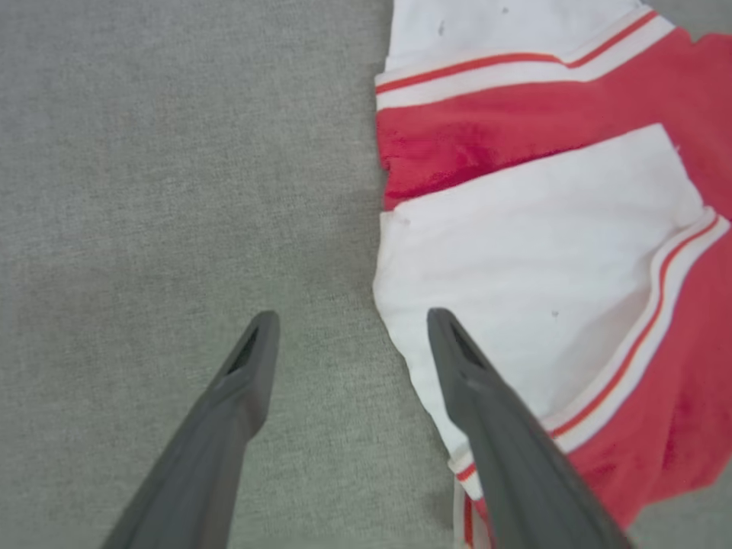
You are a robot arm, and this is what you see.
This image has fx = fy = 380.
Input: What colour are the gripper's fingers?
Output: The gripper's fingers are dark grey or black.
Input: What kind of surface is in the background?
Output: A plain grey, fabric-like surface
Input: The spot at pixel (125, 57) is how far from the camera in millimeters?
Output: 175 mm
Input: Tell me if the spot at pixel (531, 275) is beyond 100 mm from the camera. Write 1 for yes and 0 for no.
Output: 1
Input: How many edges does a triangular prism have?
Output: Nine edges
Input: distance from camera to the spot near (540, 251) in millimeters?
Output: 170 mm
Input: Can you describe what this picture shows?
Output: Two dark gripper fingers reach over a grey surface, with crumpled red and white striped fabric on the right side.
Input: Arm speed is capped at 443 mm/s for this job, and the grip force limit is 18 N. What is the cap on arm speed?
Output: 443 mm/s
